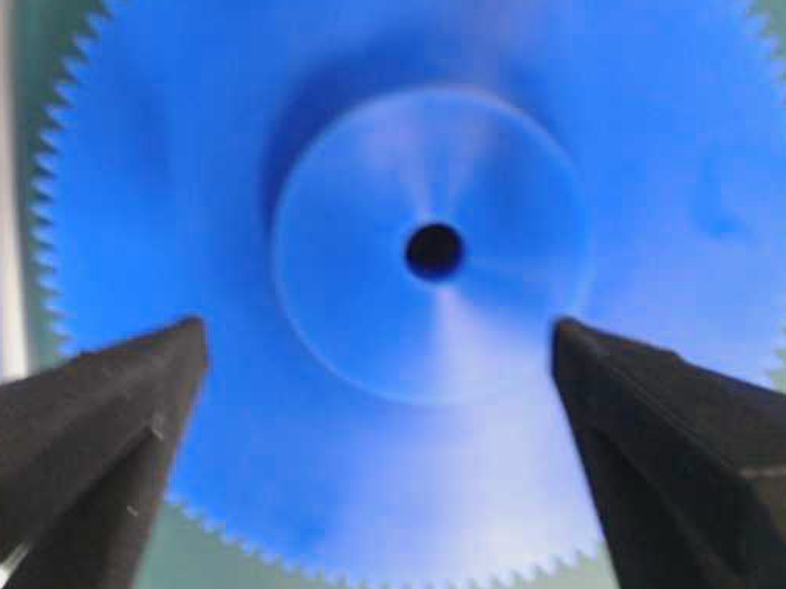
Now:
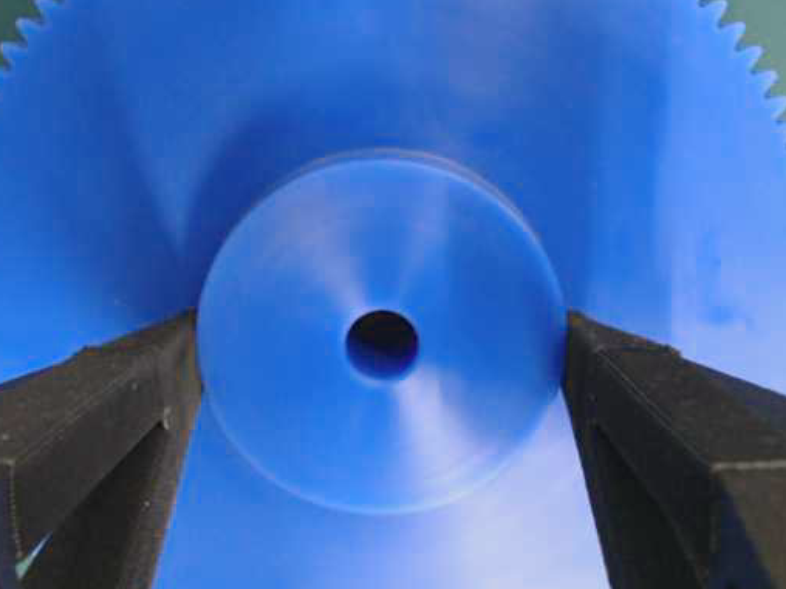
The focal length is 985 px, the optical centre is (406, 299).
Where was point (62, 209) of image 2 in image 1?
[156, 127]
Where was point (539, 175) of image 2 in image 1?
[576, 112]
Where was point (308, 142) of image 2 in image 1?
[376, 76]
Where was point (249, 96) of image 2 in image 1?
[326, 32]
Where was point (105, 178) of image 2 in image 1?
[196, 101]
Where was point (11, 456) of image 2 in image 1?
on the gripper
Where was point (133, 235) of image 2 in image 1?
[218, 153]
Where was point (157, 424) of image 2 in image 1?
on the gripper
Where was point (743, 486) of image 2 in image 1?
on the gripper
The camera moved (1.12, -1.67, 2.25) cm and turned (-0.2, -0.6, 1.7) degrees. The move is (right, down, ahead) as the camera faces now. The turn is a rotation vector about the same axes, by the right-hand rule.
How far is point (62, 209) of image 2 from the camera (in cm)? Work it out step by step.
Match in image 1: (156, 127)
Lens distortion: small
With the camera's turn undone = (156, 127) rotated by (0.2, 0.6, -1.7) degrees = (162, 131)
Parallax in x = 162 - 62 = 100 px
Pixels from centre = 162 - 406 = -244 px
Depth = (focal length * move right - pixels from centre * move ahead) / parallax = (985 * 1.12 - (-244) * 2.25) / 100 = (1103.2 - (-549)) / 100 = 1652.2 / 100 = 16.5 cm
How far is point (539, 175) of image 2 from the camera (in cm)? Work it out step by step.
Match in image 1: (576, 112)
Lens distortion: small
With the camera's turn undone = (576, 112) rotated by (0.2, 0.6, -1.7) degrees = (581, 103)
Parallax in y = 103 - 175 = -72 px
Pixels from centre = 103 - 299 = -196 px
Depth = (focal length * move down - pixels from centre * move ahead) / parallax = (985 * (-1.67) - (-196) * 2.25) / (-72) = (-1644.95 - (-441)) / (-72) = -1203.95 / (-72) = 16.7 cm
